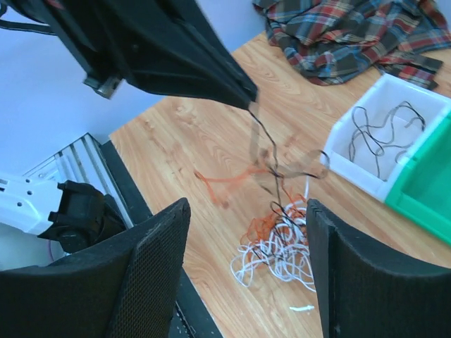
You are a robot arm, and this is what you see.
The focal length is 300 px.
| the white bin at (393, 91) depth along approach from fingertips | 13.5 inches |
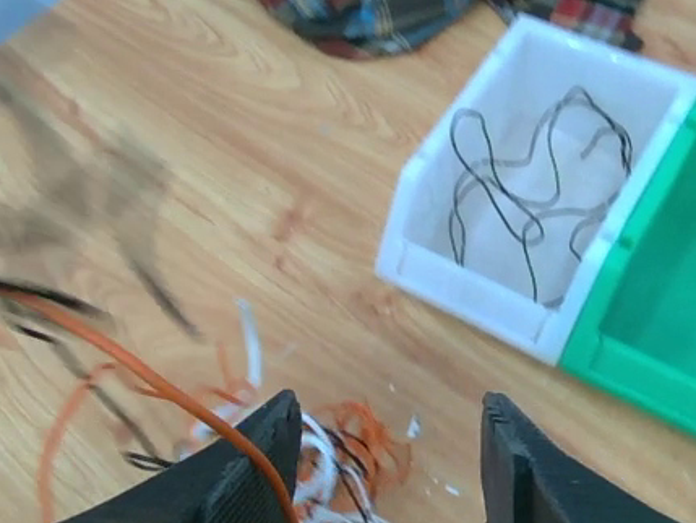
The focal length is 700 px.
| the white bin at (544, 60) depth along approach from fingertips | 12.8 inches |
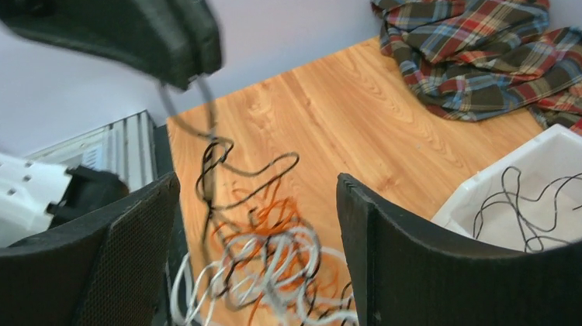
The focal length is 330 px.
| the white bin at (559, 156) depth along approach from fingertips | 5.6 inches |
